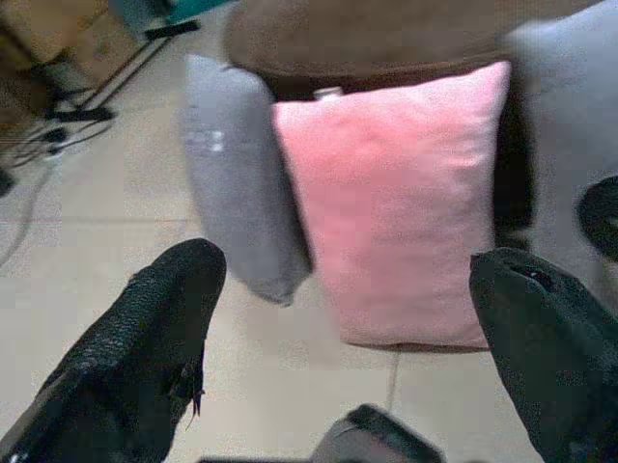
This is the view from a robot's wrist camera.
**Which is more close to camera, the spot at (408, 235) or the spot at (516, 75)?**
The spot at (516, 75)

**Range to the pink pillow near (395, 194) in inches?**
18.0 in

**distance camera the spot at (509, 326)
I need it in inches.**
3.2 in

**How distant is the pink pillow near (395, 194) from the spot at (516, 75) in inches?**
6.7 in

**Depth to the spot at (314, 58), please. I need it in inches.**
20.2 in

